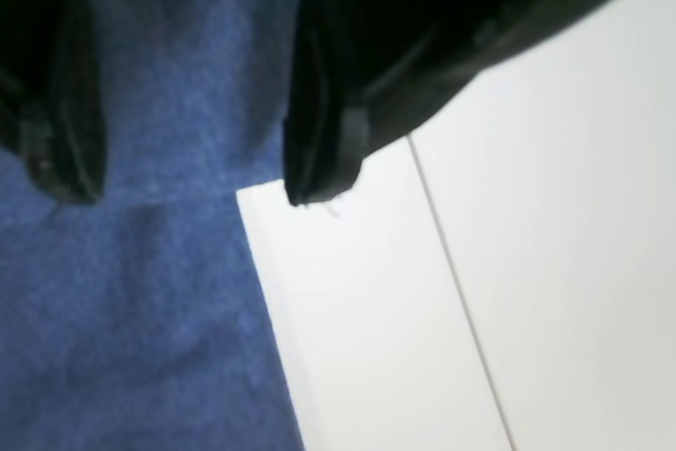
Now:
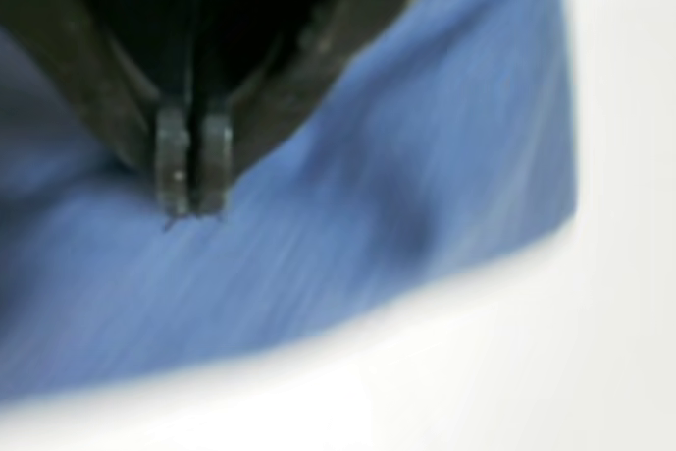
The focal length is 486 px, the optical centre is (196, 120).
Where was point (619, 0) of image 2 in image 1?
out of view
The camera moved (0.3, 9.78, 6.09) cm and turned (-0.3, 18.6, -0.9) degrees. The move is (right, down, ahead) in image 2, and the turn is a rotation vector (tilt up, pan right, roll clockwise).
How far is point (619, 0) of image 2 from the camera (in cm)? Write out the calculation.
Match in image 1: out of view, so can't triangulate
Depth by eye ≈ 15.3 cm
